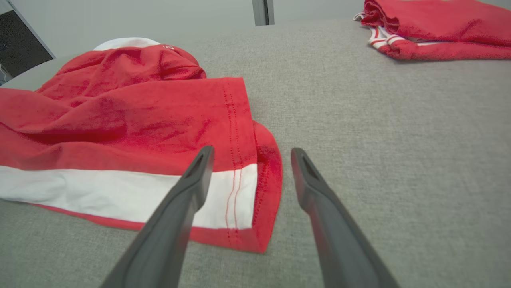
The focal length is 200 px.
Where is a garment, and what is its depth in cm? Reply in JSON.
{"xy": [105, 134], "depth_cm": 15.9}
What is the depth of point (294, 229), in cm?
11.5
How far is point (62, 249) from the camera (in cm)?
13.0
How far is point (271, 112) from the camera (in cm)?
17.7
